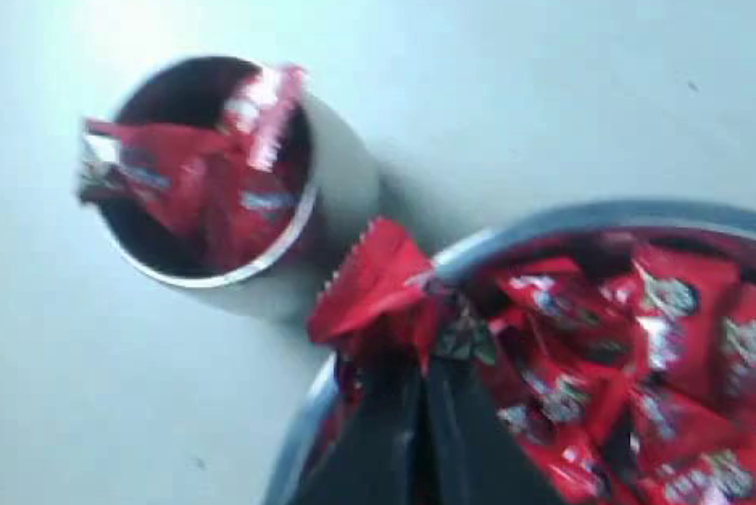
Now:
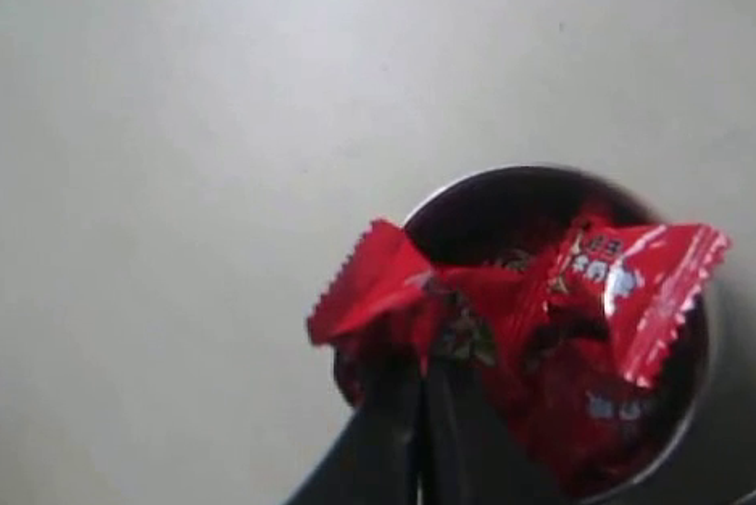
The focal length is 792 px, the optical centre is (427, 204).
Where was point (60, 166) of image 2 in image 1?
out of view
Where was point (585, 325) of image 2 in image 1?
[238, 149]
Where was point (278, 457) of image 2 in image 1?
[71, 366]
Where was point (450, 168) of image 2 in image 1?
hidden
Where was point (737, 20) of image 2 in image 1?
out of view
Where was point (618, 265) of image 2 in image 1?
[251, 103]
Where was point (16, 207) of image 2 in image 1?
out of view
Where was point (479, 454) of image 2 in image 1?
on the gripper
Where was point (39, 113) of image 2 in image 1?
out of view
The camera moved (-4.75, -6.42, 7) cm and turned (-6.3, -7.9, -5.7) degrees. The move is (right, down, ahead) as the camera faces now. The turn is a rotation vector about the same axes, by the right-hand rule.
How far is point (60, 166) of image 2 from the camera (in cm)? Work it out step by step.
Match in image 1: out of view, so can't triangulate
Depth ≈ 29.3 cm
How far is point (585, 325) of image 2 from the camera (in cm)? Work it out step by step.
Match in image 1: (238, 149)
Lens distortion: small
With the camera's turn undone = (238, 149) rotated by (6.3, 7.9, 5.7) degrees = (359, 50)
Disparity in y = 50 - 325 = -275 px
Pixels from centre = 50 - 204 = -154 px
Depth = (focal length × move down - pixels from centre × move ahead) / disparity = (792 × (-6.42) - (-154) × 7) / (-275) = (-5084.64 - (-1078)) / (-275) = -4006.64 / (-275) = 14.6 cm
